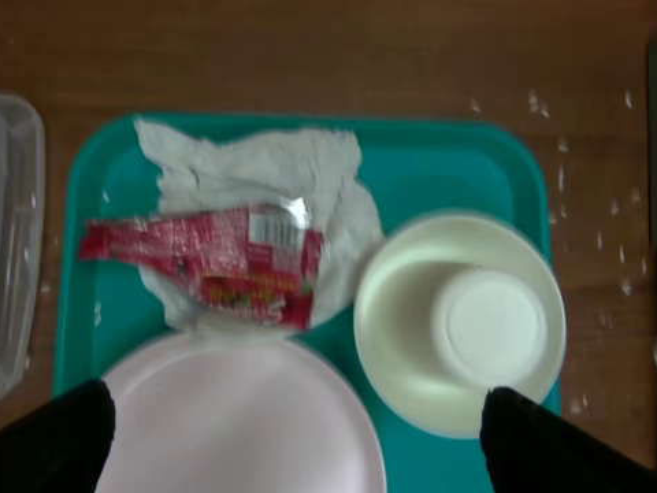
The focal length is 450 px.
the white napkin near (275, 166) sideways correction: 1.4 centimeters to the left
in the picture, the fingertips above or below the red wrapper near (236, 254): below
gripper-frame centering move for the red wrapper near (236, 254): 3.5 centimeters to the left, 4.2 centimeters down
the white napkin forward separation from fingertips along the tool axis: 19.0 centimeters
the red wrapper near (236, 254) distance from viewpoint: 25.2 centimeters
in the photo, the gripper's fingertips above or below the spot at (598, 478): above
